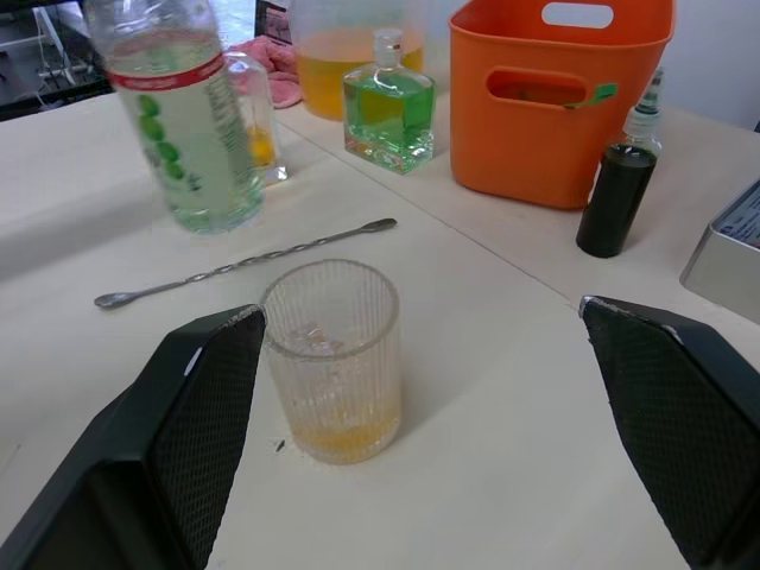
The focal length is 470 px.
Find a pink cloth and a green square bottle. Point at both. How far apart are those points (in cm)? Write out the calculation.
Pink cloth: pixel (276, 56), depth ≈ 64.5 cm
Green square bottle: pixel (388, 100), depth ≈ 44.8 cm
Difference in the image plane ≈ 20.6 cm
Depth difference = 64.5 − 44.8 = 19.7 cm
Distance = √(difference in the image plane² + depth difference²) = √(20.6² + 19.7²) = 28.5 cm
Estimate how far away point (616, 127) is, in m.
0.363
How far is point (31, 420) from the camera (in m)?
0.276
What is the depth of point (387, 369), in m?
0.219
